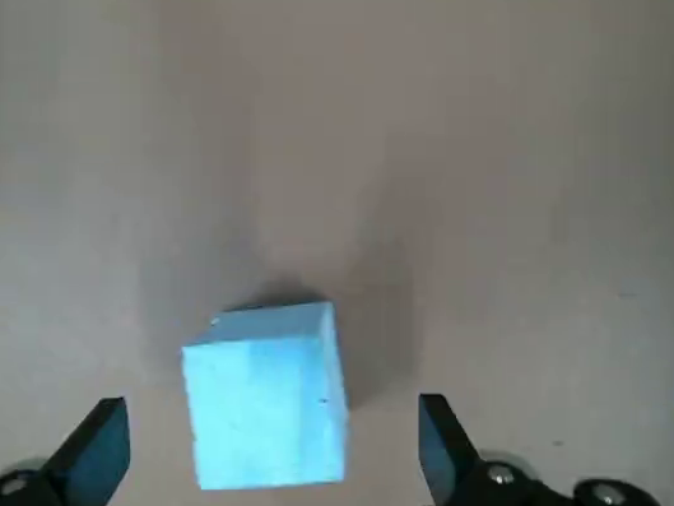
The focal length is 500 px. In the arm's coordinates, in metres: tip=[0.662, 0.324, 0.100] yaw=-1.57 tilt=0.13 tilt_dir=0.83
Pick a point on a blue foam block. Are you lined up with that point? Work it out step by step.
Blue foam block: at (265, 409)
Where the gripper would land: (292, 363)
Error right in the image ≈ -0.011 m
Error up in the image ≈ -0.019 m
Image right, in the arm's axes = (cos(yaw), sin(yaw)) = (cos(-1.57), sin(-1.57)) = (0.001, -1.000)
Image up, in the arm's axes = (-sin(yaw), cos(yaw)) = (1.000, 0.001)
Move = error right × image right + error up × image up = -0.011 × (0.001, -1.000) + (-0.019) × (1.000, 0.001) = (-0.019, 0.011) m
Target = tip + move = (0.662, 0.324) + (-0.019, 0.011) = (0.643, 0.335) m
Length of the move = √((-0.019)² + 0.011²) = 0.022 m
Lined up (within 0.02 m)? 0.022 ≥ 0.02, so no
